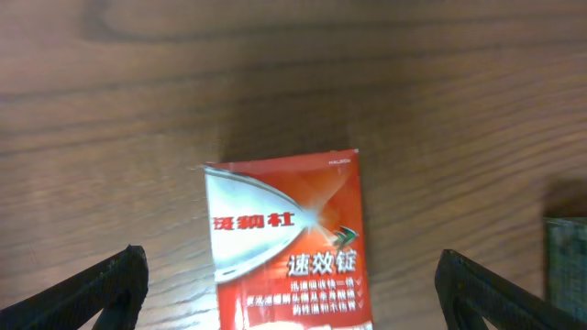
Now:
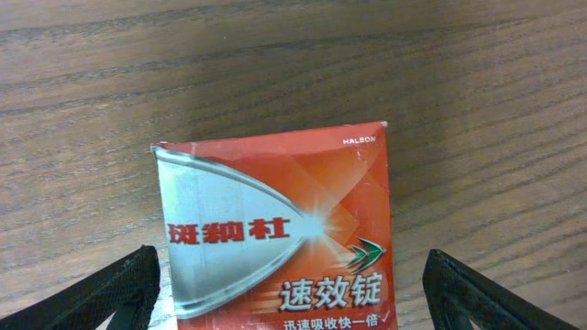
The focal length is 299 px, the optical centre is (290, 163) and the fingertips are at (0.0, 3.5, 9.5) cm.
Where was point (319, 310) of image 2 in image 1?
[314, 275]
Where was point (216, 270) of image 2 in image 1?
[245, 248]
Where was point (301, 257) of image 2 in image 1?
[302, 238]
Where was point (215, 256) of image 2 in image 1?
[244, 238]
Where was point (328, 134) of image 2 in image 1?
[319, 157]
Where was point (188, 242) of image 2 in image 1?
[226, 229]
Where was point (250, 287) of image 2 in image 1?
[268, 259]
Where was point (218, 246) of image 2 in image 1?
[247, 231]
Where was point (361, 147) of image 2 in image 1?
[341, 166]
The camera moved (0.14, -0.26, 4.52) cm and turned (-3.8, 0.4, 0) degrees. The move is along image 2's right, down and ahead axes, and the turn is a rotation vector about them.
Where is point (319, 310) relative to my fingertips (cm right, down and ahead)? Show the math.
In image 1: (314, 275)
Lens distortion: small
Corrected for the turn = (314, 275) rotated by (3.8, -0.4, 0) degrees = (311, 253)
Disparity in y = 253 - 310 = -57 px
Pixels from centre = 253 - 163 = 90 px
Depth = (focal length * move down - pixels from centre * move ahead) / disparity = (299 * (-0.26) - 90 * 4.52) / (-57) = (-77.74 - 406.8) / (-57) = -484.54 / (-57) = 8.5 cm
Right of the camera = (x - centre x) * depth / focal length = (319 - 290) * 8.5 / 299 = 0.8 cm
Down from the camera = (y - centre y) * depth / focal length = (310 - 163) * 8.5 / 299 = 4.2 cm
From the fingertips = (right, down, depth) - fingertips = (0.8, 4.2, 8.5) - (0.0, 3.5, 9.5) = (0.8, 0.7, -1.0) cm
Would closing now pinch that exact spot? yes
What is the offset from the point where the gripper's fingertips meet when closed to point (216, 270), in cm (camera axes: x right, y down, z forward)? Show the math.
In image 1: (245, 248)
Lens distortion: small
Corrected for the turn = (245, 248) rotated by (3.8, -0.4, 0) degrees = (244, 227)
Disparity in y = 227 - 270 = -43 px
Pixels from centre = 227 - 163 = 64 px
Depth = (focal length * move down - pixels from centre * move ahead) / disparity = (299 * (-0.26) - 64 * 4.52) / (-43) = (-77.74 - 289.28) / (-43) = -367.02 / (-43) = 8.5 cm
Right of the camera = (x - centre x) * depth / focal length = (216 - 290) * 8.5 / 299 = -2.1 cm
Down from the camera = (y - centre y) * depth / focal length = (270 - 163) * 8.5 / 299 = 3.0 cm
From the fingertips = (right, down, depth) - fingertips = (-2.1, 3.0, 8.5) - (0.0, 3.5, 9.5) = (-2.1, -0.5, -1.0) cm
Would closing now pinch that exact spot? maybe
